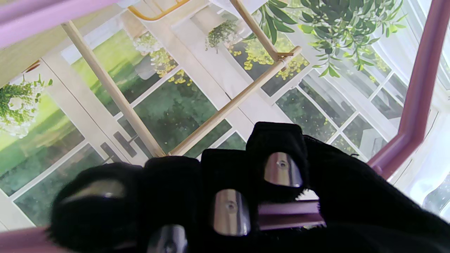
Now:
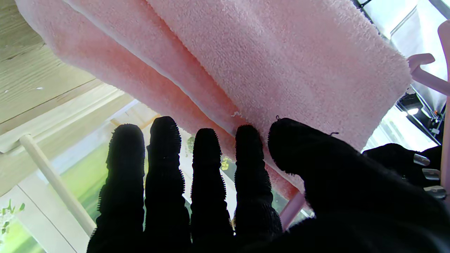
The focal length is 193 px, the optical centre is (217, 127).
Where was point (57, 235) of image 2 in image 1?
[81, 111]
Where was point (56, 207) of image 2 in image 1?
[79, 86]
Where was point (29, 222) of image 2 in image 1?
[57, 96]
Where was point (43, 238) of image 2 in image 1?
[69, 111]
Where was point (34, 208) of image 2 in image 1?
[61, 85]
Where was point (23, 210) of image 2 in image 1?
[51, 85]
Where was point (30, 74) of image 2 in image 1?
out of view
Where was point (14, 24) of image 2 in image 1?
out of view
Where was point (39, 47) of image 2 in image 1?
out of view
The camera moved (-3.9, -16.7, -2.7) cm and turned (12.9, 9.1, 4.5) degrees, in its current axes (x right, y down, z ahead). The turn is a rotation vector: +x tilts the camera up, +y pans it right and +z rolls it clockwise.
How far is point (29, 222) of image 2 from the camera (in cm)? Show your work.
In image 1: (57, 96)
Lens distortion: too large to triangulate
Depth ~ 44.8 cm
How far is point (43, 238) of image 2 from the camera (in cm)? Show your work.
In image 1: (69, 111)
Lens distortion: too large to triangulate
Depth ~ 44.6 cm
